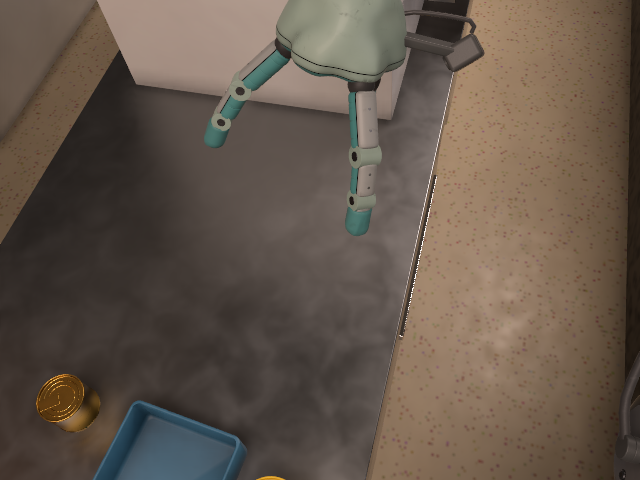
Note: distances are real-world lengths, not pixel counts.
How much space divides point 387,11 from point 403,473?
141.2 cm

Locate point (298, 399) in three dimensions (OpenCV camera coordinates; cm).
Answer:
(-2.6, 19.5, 74.1)

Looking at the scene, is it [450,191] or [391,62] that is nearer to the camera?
[391,62]

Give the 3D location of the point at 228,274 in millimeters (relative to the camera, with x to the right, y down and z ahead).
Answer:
(-127, 48, 840)

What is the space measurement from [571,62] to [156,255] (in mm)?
1968

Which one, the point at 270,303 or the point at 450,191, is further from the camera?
the point at 450,191

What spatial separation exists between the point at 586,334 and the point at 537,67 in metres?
1.07

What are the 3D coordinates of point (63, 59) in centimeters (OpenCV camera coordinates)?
(-107.5, -75.6, 254.0)

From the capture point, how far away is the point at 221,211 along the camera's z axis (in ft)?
2.94

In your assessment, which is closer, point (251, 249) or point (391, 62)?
point (391, 62)

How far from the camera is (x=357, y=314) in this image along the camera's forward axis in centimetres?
79.3

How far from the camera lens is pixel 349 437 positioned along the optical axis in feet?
2.34

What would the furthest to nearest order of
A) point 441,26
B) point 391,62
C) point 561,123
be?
point 561,123 > point 441,26 > point 391,62

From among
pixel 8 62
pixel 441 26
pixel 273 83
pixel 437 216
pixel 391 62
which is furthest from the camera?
pixel 8 62

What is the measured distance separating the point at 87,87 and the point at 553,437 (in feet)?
6.88

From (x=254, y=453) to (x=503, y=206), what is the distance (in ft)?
4.85

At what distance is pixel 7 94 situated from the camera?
2312mm

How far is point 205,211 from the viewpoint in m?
0.90

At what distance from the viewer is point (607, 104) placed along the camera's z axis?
2162mm

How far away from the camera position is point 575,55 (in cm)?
229.9

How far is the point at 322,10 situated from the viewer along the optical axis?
399 mm

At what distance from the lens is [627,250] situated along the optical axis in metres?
1.85

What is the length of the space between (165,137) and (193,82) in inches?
4.19
